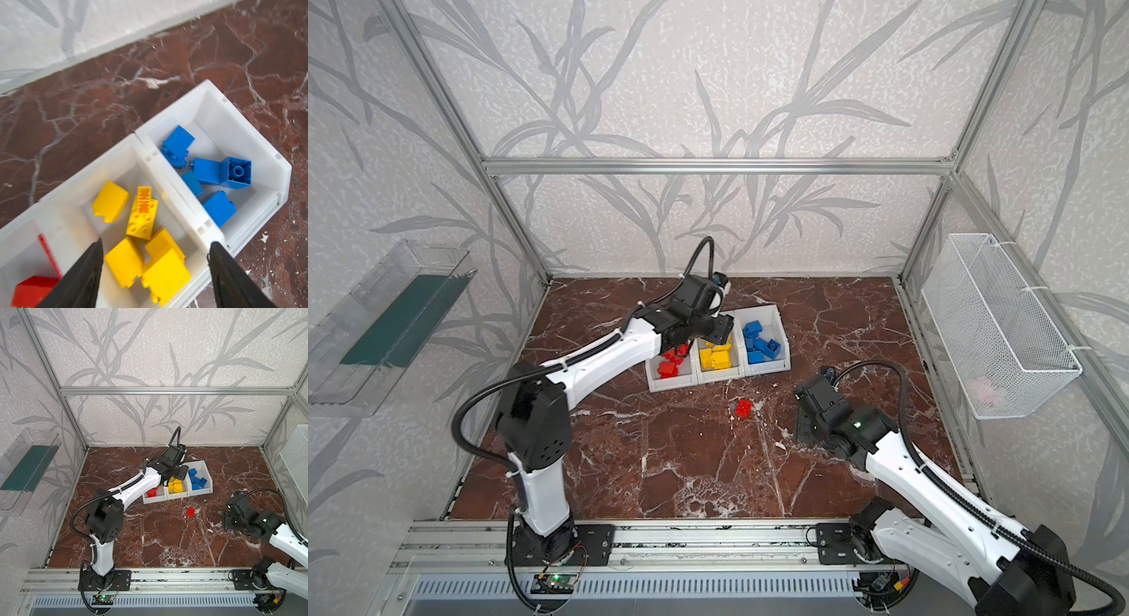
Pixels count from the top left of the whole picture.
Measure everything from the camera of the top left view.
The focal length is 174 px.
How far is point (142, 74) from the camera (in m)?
0.326
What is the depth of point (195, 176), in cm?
24.1
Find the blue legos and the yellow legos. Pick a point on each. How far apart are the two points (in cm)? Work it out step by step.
Blue legos: at (235, 173), depth: about 23.0 cm
Yellow legos: at (111, 201), depth: about 22.4 cm
Gap in the image plane: about 16.7 cm
Depth gap = 23.0 - 22.4 = 0.6 cm
Straight-line distance = sqrt(gap in the image plane^2 + depth gap^2) = sqrt(16.7^2 + 0.6^2) = 16.7 cm
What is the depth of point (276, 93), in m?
0.321
